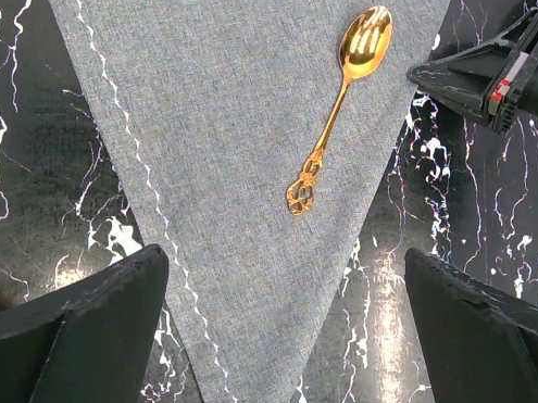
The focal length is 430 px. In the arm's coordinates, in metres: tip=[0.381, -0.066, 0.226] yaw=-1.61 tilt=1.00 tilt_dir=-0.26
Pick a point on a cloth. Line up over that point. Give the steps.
Cloth: at (201, 39)
Where the gripper would land: (208, 247)
Offset right in the picture ≈ -0.012 m
Offset up in the picture ≈ 0.176 m
Picture right, in the arm's axes = (cos(yaw), sin(yaw)) = (cos(-1.61), sin(-1.61)) = (-0.039, -0.999)
Picture up, in the arm's axes = (-sin(yaw), cos(yaw)) = (0.999, -0.039)
Move = offset right × picture right + offset up × picture up = -0.012 × (-0.039, -0.999) + 0.176 × (0.999, -0.039) = (0.176, 0.005) m
Goal = tip + move = (0.381, -0.066) + (0.176, 0.005) = (0.557, -0.061) m
Length of the move = √(0.176² + 0.005²) = 0.176 m
Already lined up (within 0.02 m)? 0.176 ≥ 0.02, so no
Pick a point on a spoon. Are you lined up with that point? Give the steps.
Spoon: at (365, 39)
Where the gripper would land: (208, 247)
Offset right in the picture ≈ 0.132 m
Offset up in the picture ≈ 0.189 m
Picture right, in the arm's axes = (cos(yaw), sin(yaw)) = (cos(-1.61), sin(-1.61)) = (-0.039, -0.999)
Picture up, in the arm's axes = (-sin(yaw), cos(yaw)) = (0.999, -0.039)
Move = offset right × picture right + offset up × picture up = 0.132 × (-0.039, -0.999) + 0.189 × (0.999, -0.039) = (0.184, -0.139) m
Goal = tip + move = (0.381, -0.066) + (0.184, -0.139) = (0.565, -0.205) m
Length of the move = √(0.184² + (-0.139)²) = 0.231 m
Lined up (within 0.02 m)? 0.231 ≥ 0.02, so no
